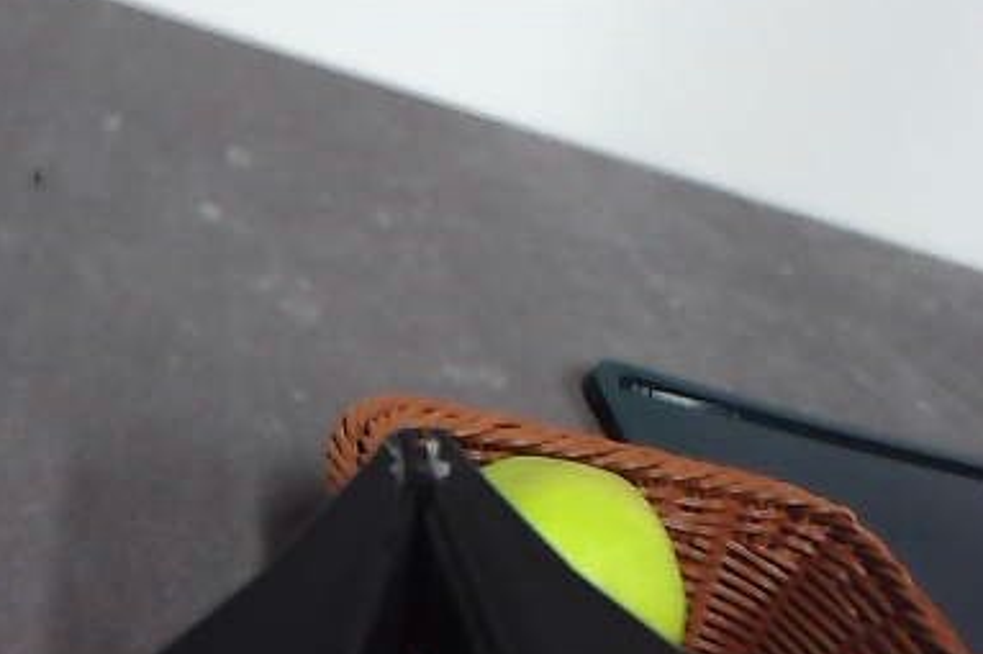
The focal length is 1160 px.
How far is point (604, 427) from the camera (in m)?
0.51
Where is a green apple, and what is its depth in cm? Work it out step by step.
Location: (601, 545)
Edge pixels: (531, 456), (687, 612)
Size in pixels = sqrt((687 - 531)^2 + (612 - 456)^2) = 221 px
Actual size ≈ 5.6 cm
Depth = focal length * actual size / size in pixels = 1160 * 5.6 / 221 = 29.4 cm
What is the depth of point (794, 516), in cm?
38.8
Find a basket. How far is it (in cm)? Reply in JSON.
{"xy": [784, 580], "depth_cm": 38.4}
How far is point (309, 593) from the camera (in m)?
0.09
